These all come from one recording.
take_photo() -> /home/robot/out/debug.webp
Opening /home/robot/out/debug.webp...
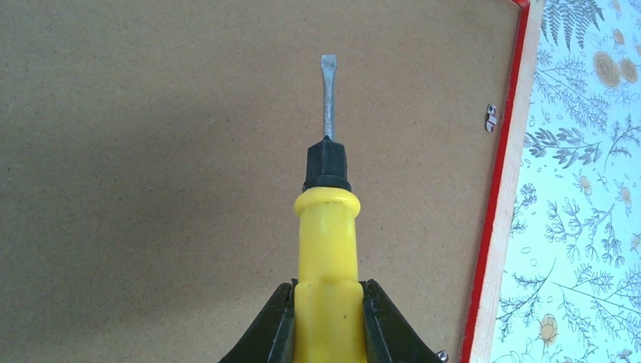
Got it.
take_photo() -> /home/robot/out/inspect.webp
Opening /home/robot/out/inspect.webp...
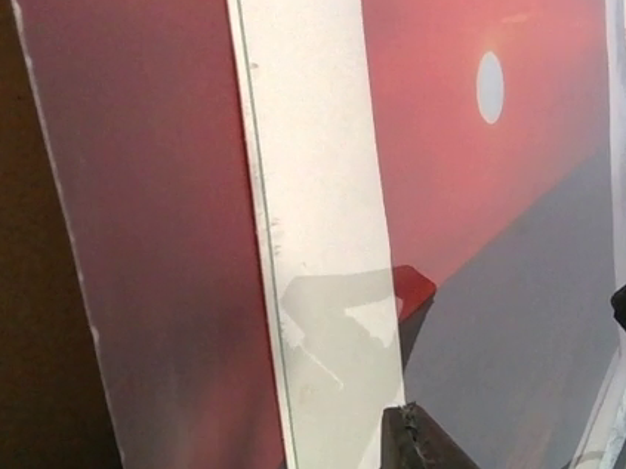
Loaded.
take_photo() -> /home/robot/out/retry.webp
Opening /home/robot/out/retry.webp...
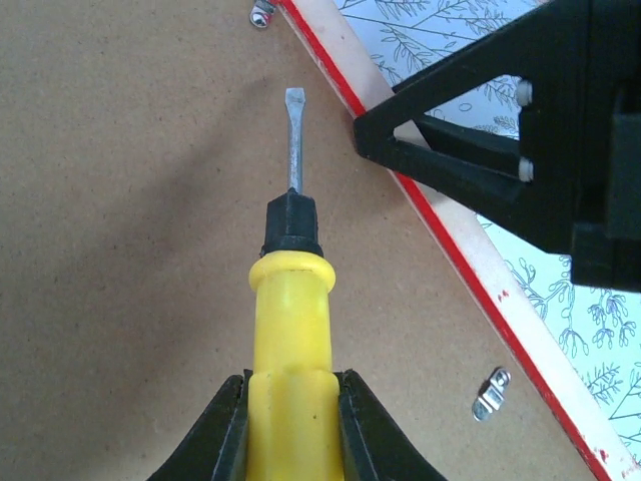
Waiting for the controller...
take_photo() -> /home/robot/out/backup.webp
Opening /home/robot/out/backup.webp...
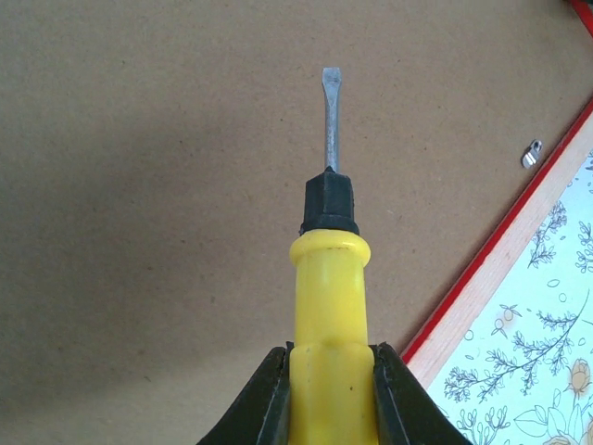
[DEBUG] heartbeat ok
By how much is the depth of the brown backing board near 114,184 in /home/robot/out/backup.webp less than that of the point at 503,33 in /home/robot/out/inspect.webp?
6.7 cm.
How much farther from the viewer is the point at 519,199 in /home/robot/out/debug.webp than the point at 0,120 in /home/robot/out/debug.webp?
10.8 cm.
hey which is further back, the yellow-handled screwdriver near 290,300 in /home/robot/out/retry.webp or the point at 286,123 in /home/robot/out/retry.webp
The point at 286,123 in /home/robot/out/retry.webp.
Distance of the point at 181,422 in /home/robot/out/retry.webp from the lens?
12.8 cm.
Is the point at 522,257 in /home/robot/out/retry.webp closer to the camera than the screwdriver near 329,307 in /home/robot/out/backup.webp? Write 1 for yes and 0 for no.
0
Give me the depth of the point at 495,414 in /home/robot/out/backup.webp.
20.8 cm.
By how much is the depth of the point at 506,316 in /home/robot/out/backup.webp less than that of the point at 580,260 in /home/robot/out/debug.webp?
4.6 cm.
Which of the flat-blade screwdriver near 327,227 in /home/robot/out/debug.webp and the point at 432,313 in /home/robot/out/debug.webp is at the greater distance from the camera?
The point at 432,313 in /home/robot/out/debug.webp.
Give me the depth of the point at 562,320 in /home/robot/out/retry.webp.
20.9 cm.
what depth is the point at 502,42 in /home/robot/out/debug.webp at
26.8 cm.
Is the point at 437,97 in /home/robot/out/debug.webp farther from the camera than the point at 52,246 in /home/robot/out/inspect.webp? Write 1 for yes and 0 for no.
1
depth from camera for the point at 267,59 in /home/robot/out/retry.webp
15.9 cm.
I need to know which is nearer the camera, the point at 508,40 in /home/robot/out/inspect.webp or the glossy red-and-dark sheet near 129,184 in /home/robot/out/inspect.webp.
The glossy red-and-dark sheet near 129,184 in /home/robot/out/inspect.webp.
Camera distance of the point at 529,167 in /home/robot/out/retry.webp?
12.1 cm.
